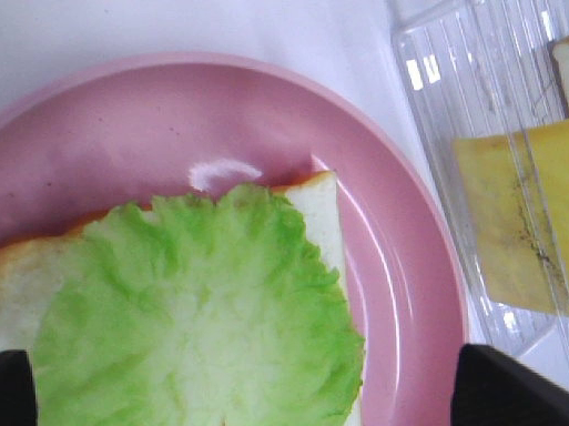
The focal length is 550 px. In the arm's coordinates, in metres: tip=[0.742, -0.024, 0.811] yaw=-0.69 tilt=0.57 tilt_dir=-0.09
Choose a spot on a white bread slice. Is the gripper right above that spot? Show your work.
White bread slice: at (6, 298)
Spot straight below the gripper: (167, 341)
Offset right in the picture ≈ -0.043 m
Offset up in the picture ≈ 0.015 m
Picture right, in the arm's axes = (cos(yaw), sin(yaw)) = (cos(-0.69), sin(-0.69)) = (0.771, -0.637)
Picture up, in the arm's axes = (-sin(yaw), cos(yaw)) = (0.637, 0.771)
Move = offset right × picture right + offset up × picture up = -0.043 × (0.771, -0.637) + 0.015 × (0.637, 0.771) = (-0.024, 0.039) m
New position = tip + move = (0.742, -0.024) + (-0.024, 0.039) = (0.718, 0.015) m
Distance to move = √((-0.024)² + 0.039²) = 0.046 m
Lined up (within 0.02 m)? 0.046 ≥ 0.02, so no
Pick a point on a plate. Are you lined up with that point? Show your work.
Plate: at (133, 128)
Spot straight below the gripper: (167, 341)
Offset right in the picture ≈ -0.006 m
Offset up in the picture ≈ 0.064 m
Picture right, in the arm's axes = (cos(yaw), sin(yaw)) = (cos(-0.69), sin(-0.69)) = (0.771, -0.637)
Picture up, in the arm's axes = (-sin(yaw), cos(yaw)) = (0.637, 0.771)
Move = offset right × picture right + offset up × picture up = -0.006 × (0.771, -0.637) + 0.064 × (0.637, 0.771) = (0.036, 0.053) m
New position = tip + move = (0.742, -0.024) + (0.036, 0.053) = (0.778, 0.029) m
Distance to move = √(0.036² + 0.053²) = 0.064 m
Lined up (within 0.02 m)? 0.064 ≥ 0.02, so no
